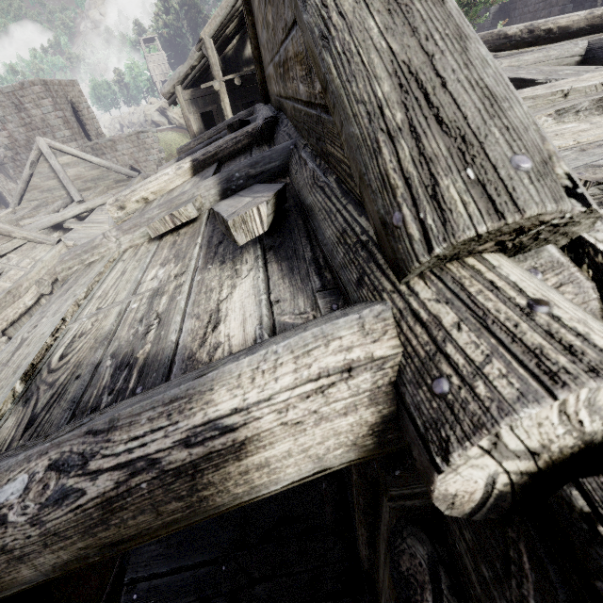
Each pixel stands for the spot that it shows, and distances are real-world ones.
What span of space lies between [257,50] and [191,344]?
22.3ft

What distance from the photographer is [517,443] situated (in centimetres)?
48

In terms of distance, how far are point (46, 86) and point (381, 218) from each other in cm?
3301

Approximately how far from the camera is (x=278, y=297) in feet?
4.00

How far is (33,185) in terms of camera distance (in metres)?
19.1

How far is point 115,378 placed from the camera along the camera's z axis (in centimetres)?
123

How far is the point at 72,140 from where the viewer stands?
24062 millimetres

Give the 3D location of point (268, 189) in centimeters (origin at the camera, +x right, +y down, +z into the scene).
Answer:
(-18, -61, 166)

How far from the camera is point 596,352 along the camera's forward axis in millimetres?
442

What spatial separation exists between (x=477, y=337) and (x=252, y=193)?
1609 millimetres

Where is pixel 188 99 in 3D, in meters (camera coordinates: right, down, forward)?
(-6.05, -10.86, 16.20)

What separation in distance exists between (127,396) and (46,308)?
156cm

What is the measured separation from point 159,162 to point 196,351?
101 ft

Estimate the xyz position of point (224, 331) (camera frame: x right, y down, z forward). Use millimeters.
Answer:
(-302, 117, 1188)

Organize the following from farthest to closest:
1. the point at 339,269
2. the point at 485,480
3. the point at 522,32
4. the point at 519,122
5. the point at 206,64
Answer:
the point at 206,64 → the point at 522,32 → the point at 339,269 → the point at 519,122 → the point at 485,480

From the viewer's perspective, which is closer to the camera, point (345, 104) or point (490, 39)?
point (345, 104)

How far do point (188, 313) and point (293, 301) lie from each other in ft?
1.79

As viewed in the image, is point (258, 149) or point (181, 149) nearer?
point (258, 149)

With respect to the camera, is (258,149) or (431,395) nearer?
(431,395)

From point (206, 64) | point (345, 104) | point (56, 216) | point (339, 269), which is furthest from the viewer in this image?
point (206, 64)

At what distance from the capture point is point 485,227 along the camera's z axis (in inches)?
22.6

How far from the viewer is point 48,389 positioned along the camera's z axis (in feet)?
4.49

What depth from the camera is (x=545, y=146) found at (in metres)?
0.64
